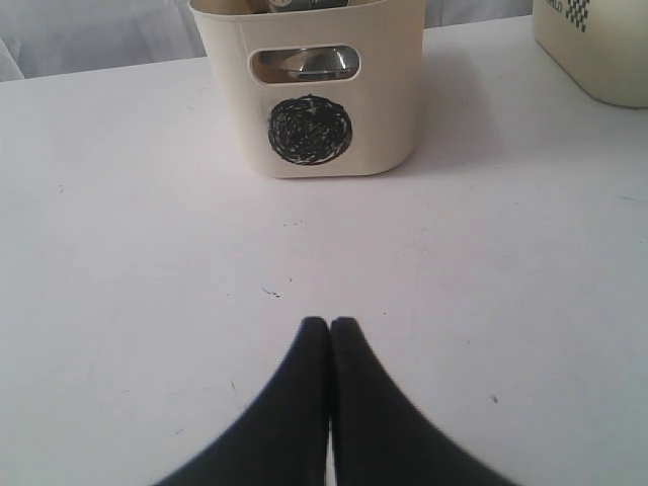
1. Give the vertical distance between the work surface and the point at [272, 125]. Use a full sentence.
Measured up from the work surface, the point at [272, 125] is at 5.9 centimeters.
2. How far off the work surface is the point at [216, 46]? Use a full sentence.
Relative to the work surface, the height of the point at [216, 46] is 12.3 centimeters.
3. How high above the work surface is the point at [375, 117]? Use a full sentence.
The point at [375, 117] is 5.9 centimeters above the work surface.
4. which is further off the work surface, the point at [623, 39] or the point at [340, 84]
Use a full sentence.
Of the point at [623, 39] and the point at [340, 84], the point at [340, 84] is higher.
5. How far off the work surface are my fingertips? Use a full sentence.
To bring its tips level with the work surface, the hand must descend 14.1 centimeters.
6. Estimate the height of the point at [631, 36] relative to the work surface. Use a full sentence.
Relative to the work surface, the height of the point at [631, 36] is 7.1 centimeters.
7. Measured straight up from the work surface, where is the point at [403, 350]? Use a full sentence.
Measured up from the work surface, the point at [403, 350] is at 0.0 centimeters.
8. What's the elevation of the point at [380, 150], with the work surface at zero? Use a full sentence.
Measured up from the work surface, the point at [380, 150] is at 2.7 centimeters.
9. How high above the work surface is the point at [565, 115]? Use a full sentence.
Measured up from the work surface, the point at [565, 115] is at 0.0 centimeters.
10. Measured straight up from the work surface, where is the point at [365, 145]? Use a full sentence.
Relative to the work surface, the height of the point at [365, 145] is 3.5 centimeters.
